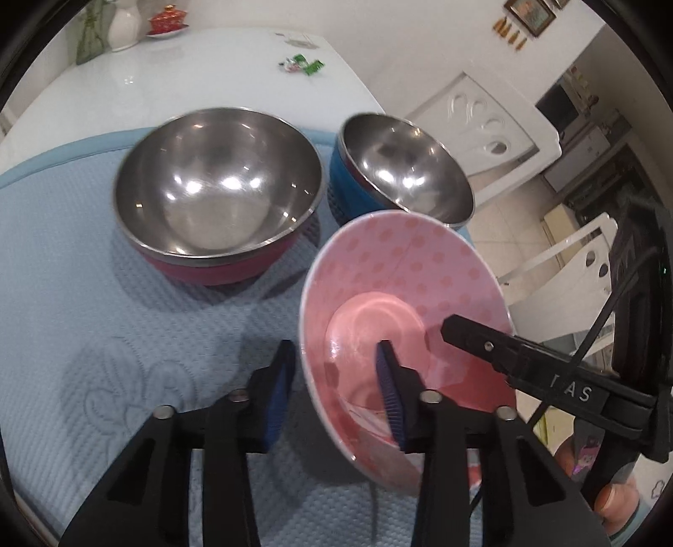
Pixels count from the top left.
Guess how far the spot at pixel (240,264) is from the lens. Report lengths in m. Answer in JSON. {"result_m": 0.111}
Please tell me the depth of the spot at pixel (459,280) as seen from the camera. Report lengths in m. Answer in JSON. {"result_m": 0.160}
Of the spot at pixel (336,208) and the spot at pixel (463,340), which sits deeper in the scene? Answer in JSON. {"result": "spot at pixel (336,208)"}
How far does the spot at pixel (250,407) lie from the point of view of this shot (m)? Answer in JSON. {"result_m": 0.072}
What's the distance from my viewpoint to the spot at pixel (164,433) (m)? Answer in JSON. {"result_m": 0.054}
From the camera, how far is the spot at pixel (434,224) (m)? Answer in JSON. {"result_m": 0.144}
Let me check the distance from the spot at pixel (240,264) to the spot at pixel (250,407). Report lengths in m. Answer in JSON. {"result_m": 0.064}
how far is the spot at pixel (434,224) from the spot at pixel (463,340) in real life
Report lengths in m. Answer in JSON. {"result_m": 0.071}
